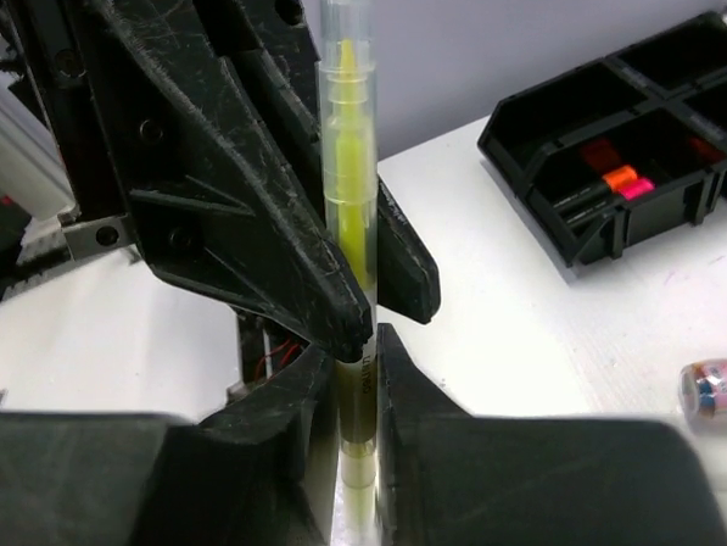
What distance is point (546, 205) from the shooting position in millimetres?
516

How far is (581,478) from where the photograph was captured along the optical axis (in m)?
0.031

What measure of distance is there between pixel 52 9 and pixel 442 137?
660 millimetres

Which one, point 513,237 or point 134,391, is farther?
point 134,391

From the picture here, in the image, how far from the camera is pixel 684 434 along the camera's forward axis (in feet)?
1.237

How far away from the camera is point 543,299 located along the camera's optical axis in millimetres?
499

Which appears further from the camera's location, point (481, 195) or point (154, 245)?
point (481, 195)

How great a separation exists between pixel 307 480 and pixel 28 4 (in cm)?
12.5

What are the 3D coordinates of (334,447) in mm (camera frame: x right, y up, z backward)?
(-7, -43, -119)

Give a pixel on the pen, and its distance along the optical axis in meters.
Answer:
(347, 167), 0.088 meters

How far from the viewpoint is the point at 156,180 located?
0.130 metres

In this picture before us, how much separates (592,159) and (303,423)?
1.826ft

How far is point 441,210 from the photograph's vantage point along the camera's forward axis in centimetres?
63.2

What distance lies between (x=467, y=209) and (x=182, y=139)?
0.528 metres

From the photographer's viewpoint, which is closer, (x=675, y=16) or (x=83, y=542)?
(x=83, y=542)

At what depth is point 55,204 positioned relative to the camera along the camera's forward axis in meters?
0.989

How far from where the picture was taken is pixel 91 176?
0.449ft

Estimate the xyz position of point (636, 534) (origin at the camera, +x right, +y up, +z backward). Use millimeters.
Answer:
(17, -16, -29)
